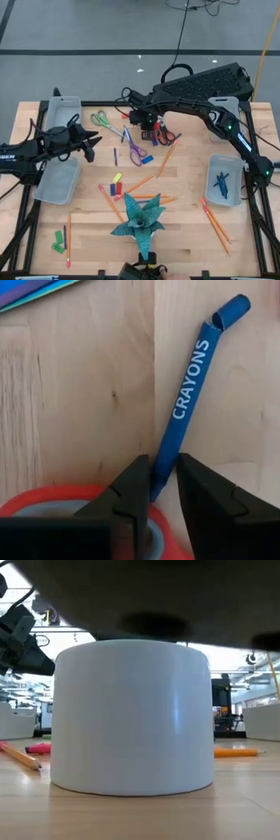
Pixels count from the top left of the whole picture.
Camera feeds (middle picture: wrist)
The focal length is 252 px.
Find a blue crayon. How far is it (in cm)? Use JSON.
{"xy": [186, 389], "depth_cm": 8.6}
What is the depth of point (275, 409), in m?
0.093
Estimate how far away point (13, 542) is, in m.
0.035
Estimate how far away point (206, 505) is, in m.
0.071
